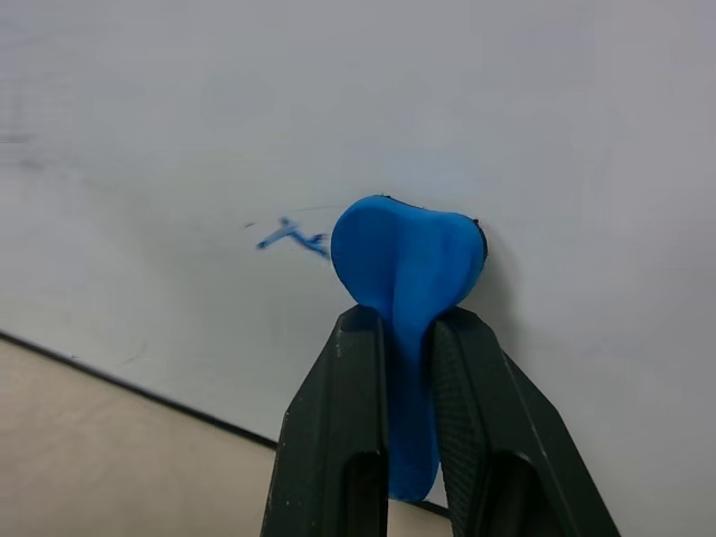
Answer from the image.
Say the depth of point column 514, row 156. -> ~9.1 centimetres.
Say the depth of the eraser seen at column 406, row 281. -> ~8.9 centimetres.
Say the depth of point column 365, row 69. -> ~9.3 centimetres.
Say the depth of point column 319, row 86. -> ~9.8 centimetres.
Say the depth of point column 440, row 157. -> ~9.6 centimetres.
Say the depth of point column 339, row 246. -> ~9.5 centimetres.
